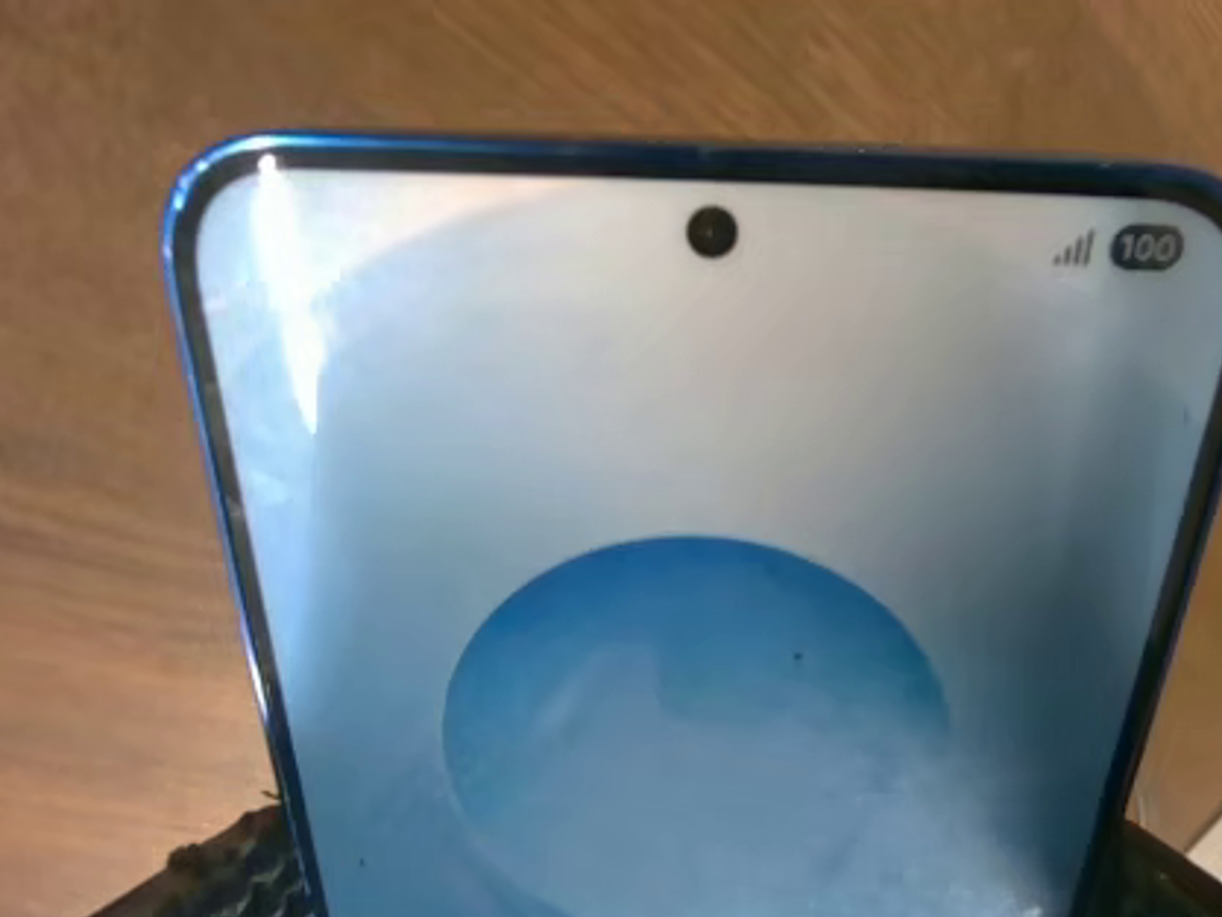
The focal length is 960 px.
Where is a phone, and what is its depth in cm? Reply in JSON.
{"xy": [719, 437], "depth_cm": 6.9}
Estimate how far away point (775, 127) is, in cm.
24.4
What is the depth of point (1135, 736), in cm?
7.9
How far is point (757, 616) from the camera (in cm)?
7.5
